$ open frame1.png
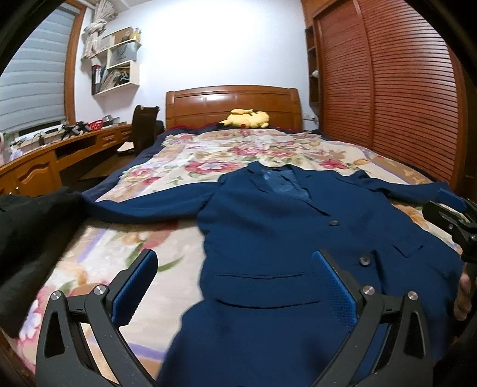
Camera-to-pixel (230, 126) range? 150.7 cm
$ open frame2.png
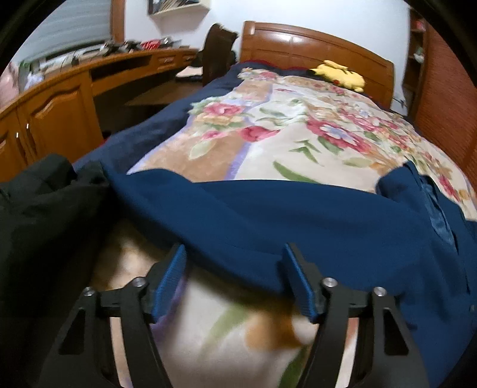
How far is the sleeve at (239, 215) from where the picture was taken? 15.2 cm
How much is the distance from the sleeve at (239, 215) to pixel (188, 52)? 158.1 cm
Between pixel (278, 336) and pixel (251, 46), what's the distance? 164.6 cm
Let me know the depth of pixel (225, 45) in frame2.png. 79.4 cm
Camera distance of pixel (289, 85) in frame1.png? 162.2 cm
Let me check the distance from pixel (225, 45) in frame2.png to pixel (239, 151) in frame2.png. 97.7 cm
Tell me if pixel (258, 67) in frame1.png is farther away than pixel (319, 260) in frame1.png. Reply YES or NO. YES
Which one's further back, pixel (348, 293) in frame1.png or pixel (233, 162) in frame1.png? pixel (233, 162) in frame1.png
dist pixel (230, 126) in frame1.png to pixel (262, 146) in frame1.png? 61.4 cm
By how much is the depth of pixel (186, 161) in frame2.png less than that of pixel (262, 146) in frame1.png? 77.6 cm
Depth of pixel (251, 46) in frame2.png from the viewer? 108.5 cm
